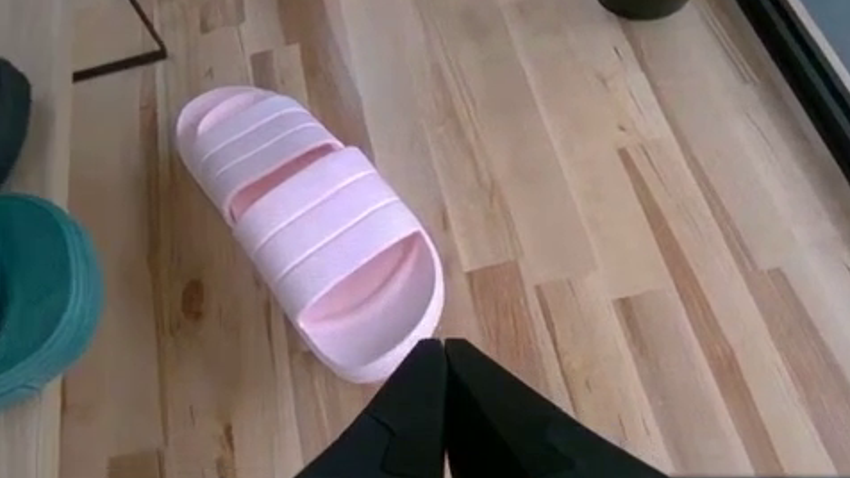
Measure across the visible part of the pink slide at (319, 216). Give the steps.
Actual size: about 9.3 cm
Edges: (254, 264), (379, 174)
Size in the image = sqrt((379 - 254)^2 + (264 - 174)^2) = 154 px
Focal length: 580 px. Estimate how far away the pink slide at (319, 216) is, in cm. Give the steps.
Distance = focal length * actual size / size in the image = 580 * 9.3 / 154 = 35.0 cm
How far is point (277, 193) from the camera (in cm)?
34.5
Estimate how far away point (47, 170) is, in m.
0.308
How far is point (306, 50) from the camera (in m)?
0.524
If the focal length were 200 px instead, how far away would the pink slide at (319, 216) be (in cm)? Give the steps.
Distance = focal length * actual size / size in the image = 200 * 9.3 / 154 = 12.1 cm
